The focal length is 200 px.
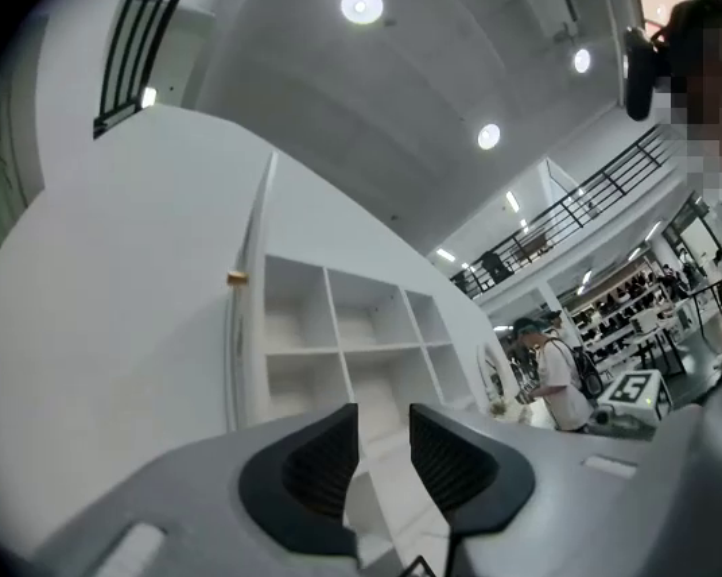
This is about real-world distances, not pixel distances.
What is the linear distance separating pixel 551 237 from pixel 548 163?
7.787 ft

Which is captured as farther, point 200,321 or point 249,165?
point 249,165

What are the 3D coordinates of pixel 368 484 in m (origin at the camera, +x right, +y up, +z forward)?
(0.002, -0.508, 0.395)

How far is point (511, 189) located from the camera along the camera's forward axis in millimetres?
4310

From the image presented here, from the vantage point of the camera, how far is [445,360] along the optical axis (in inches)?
38.90

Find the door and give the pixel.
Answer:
(248, 329)

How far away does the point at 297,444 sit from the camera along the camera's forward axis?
0.060 metres

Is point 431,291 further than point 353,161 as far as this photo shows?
No

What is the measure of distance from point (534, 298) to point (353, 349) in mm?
5138

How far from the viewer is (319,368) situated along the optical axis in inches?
25.05

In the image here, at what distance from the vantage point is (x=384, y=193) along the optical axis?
5.116 m

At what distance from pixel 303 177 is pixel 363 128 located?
10.588ft

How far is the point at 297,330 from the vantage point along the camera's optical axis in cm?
77.9

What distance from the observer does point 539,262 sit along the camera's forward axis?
3.303 metres

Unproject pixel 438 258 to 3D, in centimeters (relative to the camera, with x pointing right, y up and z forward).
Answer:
(239.3, 98.1, 604.1)

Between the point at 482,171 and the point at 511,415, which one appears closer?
the point at 511,415

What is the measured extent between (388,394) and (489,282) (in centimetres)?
502.5

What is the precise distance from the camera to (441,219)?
5.389 m
